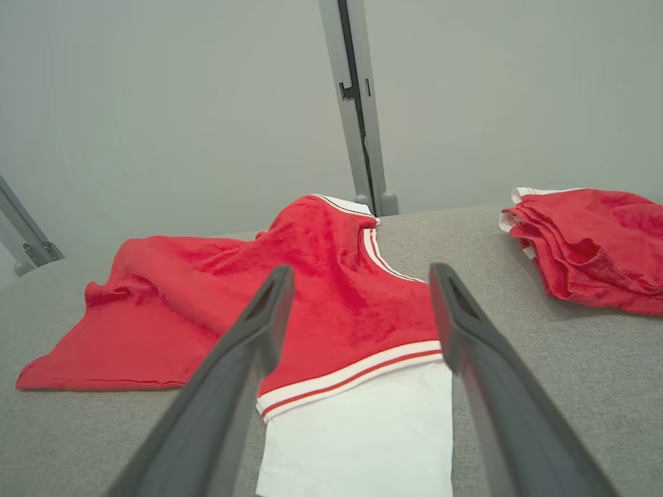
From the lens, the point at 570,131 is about 71.3 centimeters away.
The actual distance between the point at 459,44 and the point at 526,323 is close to 61.0 centimeters.
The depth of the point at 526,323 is 28.0 centimeters.
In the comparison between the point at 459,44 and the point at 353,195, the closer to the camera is the point at 459,44.
